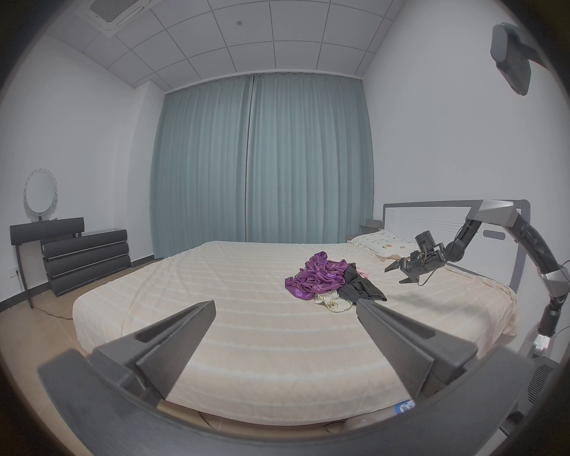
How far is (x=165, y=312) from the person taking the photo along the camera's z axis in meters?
0.409

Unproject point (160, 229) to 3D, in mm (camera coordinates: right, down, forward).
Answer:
(-1935, 30, 2026)

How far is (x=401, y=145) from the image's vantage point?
4.015 ft

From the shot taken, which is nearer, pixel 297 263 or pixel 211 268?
pixel 211 268

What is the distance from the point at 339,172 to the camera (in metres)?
1.887

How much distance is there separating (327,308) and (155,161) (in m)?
2.935

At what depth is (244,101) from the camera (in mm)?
1787

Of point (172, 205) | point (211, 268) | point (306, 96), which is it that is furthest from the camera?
point (172, 205)

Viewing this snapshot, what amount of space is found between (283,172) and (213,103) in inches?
61.96

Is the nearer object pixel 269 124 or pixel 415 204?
pixel 415 204

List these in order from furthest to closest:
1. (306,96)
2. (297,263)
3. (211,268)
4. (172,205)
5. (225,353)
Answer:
(172,205) > (306,96) > (297,263) > (211,268) > (225,353)

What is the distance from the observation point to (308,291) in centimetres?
58.8

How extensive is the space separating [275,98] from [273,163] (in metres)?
1.013

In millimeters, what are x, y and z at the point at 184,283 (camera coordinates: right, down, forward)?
(-474, 267, 634)

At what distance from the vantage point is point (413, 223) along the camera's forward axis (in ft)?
3.686

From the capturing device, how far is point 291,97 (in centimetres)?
177.6

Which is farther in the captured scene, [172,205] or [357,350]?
[172,205]

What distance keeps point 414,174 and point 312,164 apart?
1178 millimetres

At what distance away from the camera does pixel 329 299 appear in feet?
1.720

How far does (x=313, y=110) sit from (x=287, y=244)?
184.4 cm

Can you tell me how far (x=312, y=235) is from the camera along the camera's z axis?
197.5 cm

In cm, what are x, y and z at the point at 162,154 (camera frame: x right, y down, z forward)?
(-189.9, -114.8, 188.7)

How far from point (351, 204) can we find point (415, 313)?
1.712 m
